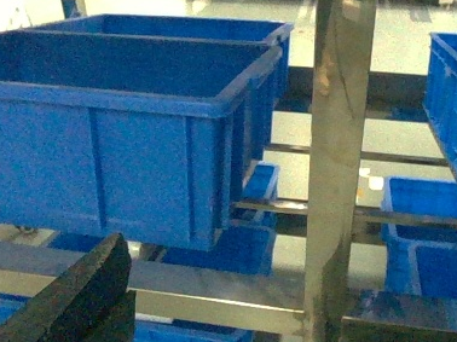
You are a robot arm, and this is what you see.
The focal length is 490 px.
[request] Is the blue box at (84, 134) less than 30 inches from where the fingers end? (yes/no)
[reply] yes
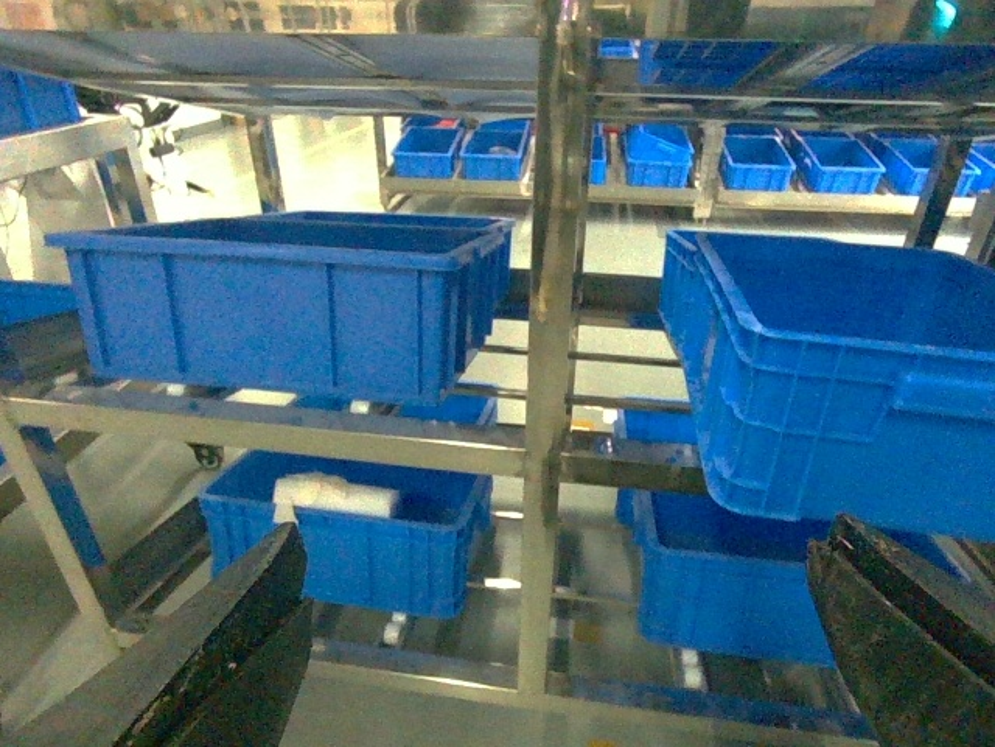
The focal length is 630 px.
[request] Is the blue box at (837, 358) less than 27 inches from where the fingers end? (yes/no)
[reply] yes
